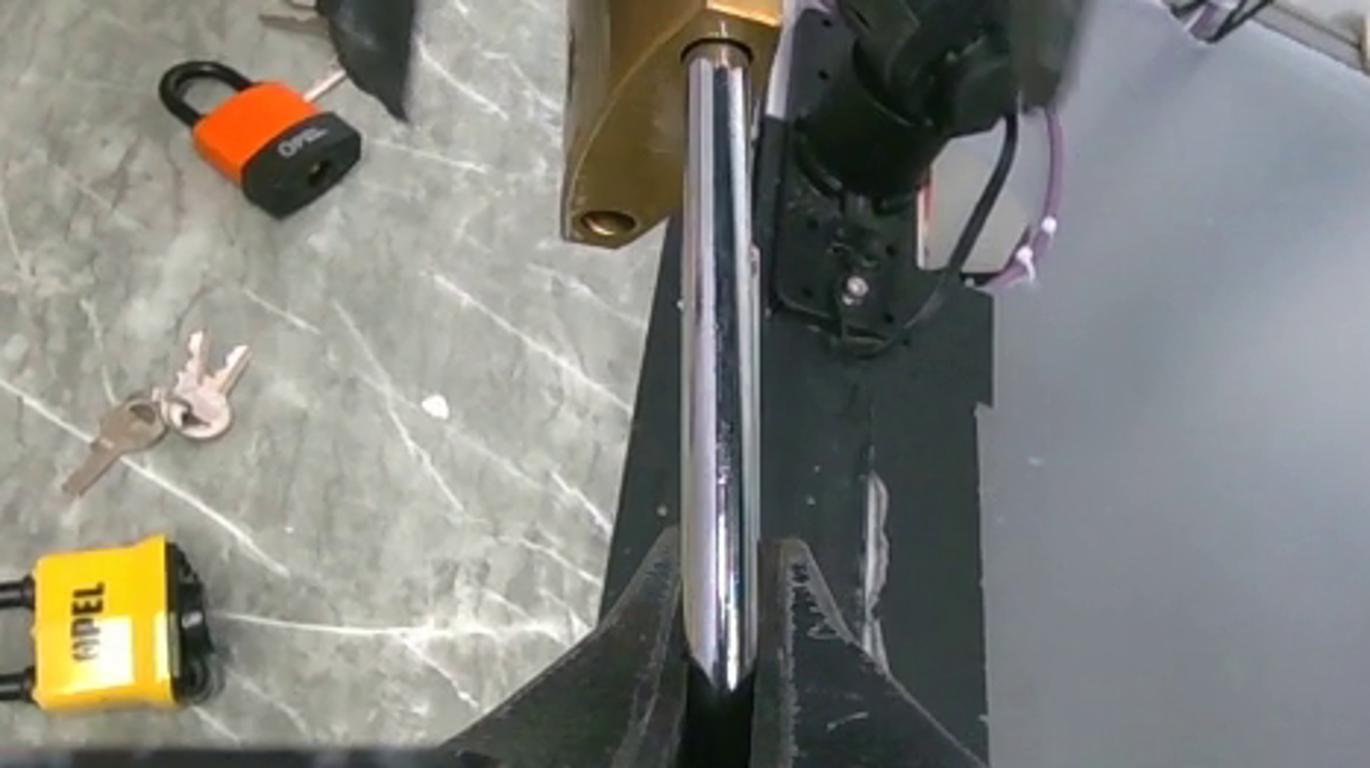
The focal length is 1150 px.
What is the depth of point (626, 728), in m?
0.086
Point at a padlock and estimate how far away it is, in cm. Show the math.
Location: (124, 631)
Edge pixels: (52, 555), (79, 708)
Apparent span = sqrt((79 - 52)^2 + (708 - 555)^2) = 155 px
True span ≈ 4.4 cm
Depth = focal length * true span / apparent span = 1150 * 4.4 / 155 = 32.6 cm
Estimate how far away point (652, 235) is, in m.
0.499
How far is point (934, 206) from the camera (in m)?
0.579
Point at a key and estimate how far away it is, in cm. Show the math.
Location: (130, 426)
Edge pixels: (64, 483), (159, 405)
Apparent span = sqrt((159 - 64)^2 + (483 - 405)^2) = 123 px
True span ≈ 3.7 cm
Depth = focal length * true span / apparent span = 1150 * 3.7 / 123 = 34.6 cm
